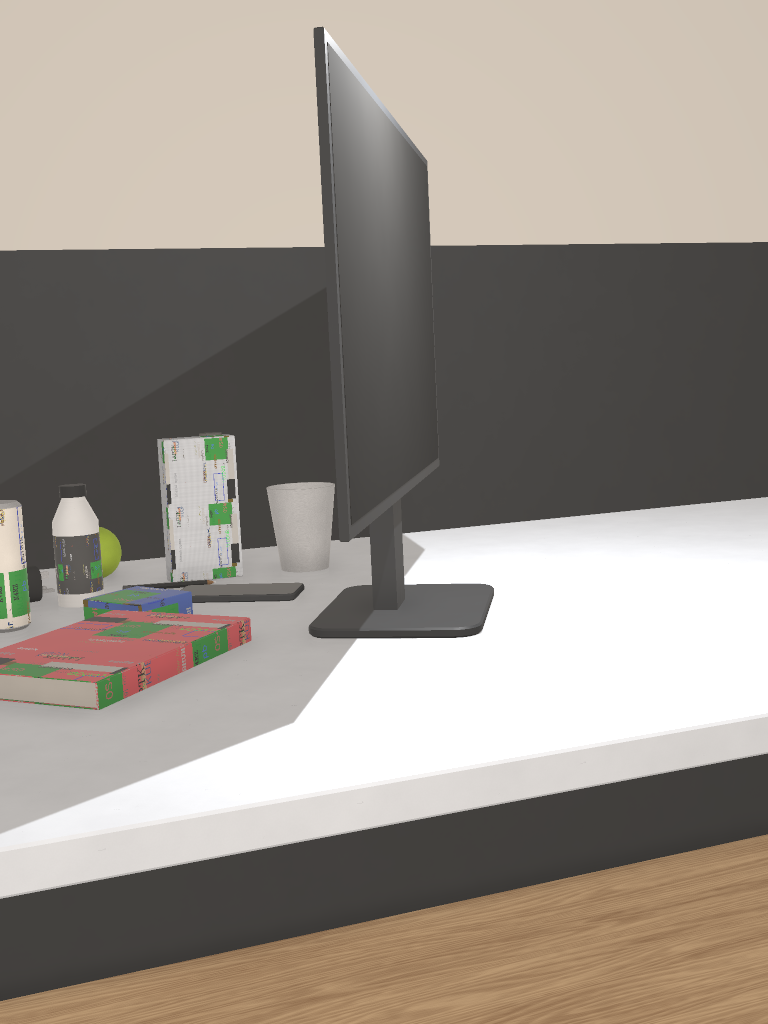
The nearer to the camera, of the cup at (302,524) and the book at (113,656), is the book.
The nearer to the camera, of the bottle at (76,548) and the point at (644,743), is the point at (644,743).
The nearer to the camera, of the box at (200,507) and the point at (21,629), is the point at (21,629).
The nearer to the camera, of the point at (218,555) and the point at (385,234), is the point at (385,234).
